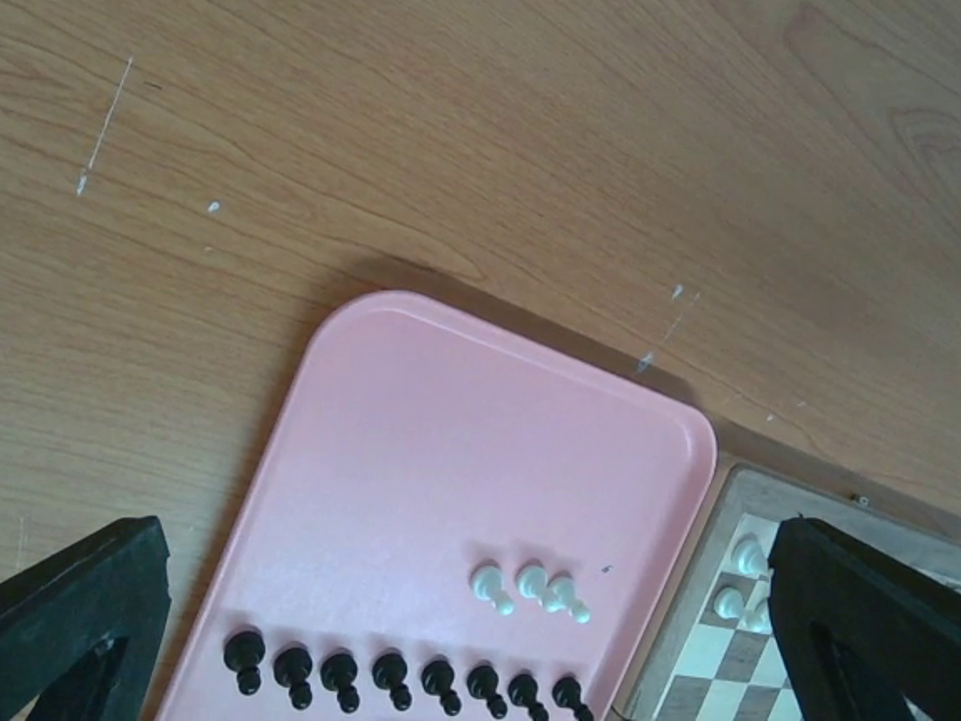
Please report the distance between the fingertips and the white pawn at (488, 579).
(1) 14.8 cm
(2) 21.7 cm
(2)
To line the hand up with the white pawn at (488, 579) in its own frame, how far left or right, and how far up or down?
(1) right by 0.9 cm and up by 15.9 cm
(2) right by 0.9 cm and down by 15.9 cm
(2)
